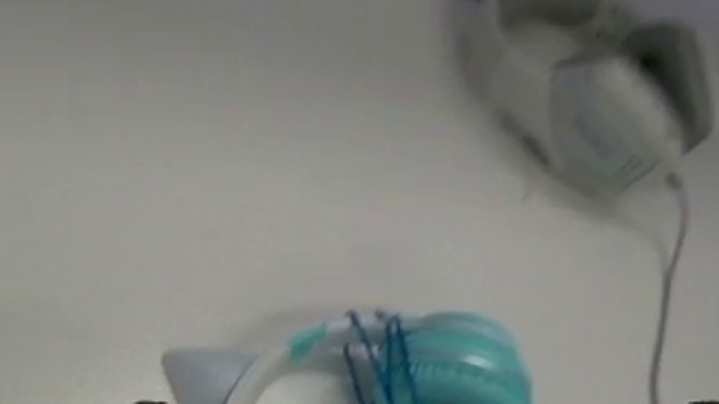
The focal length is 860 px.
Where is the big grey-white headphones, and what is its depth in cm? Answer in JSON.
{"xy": [606, 88], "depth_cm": 59.1}
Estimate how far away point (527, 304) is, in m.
0.584
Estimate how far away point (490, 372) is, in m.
0.456
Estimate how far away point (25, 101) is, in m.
0.466
